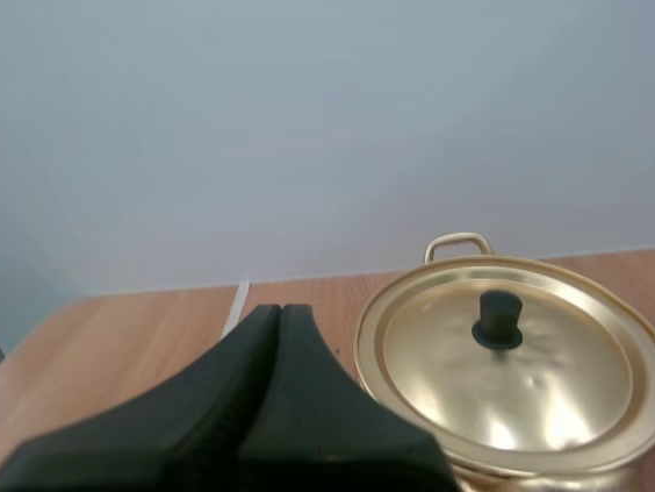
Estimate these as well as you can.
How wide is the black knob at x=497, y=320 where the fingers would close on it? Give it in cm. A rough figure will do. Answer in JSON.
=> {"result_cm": 2}
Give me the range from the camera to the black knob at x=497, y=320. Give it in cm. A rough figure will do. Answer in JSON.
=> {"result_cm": 25}
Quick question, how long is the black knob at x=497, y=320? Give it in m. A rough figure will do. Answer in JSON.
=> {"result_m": 0.03}
